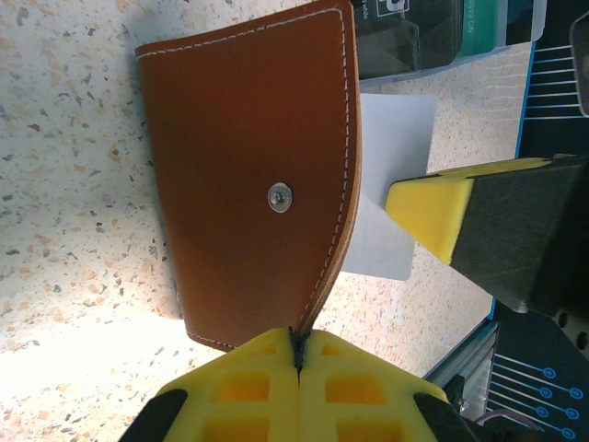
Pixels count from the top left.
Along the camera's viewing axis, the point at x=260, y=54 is 10.0cm out.
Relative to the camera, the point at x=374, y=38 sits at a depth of 17.9cm.
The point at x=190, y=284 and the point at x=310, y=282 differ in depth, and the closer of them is the point at x=310, y=282.
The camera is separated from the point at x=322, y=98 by 9.6cm.
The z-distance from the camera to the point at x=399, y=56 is 18.0cm.
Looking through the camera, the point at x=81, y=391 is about 12.3cm away.
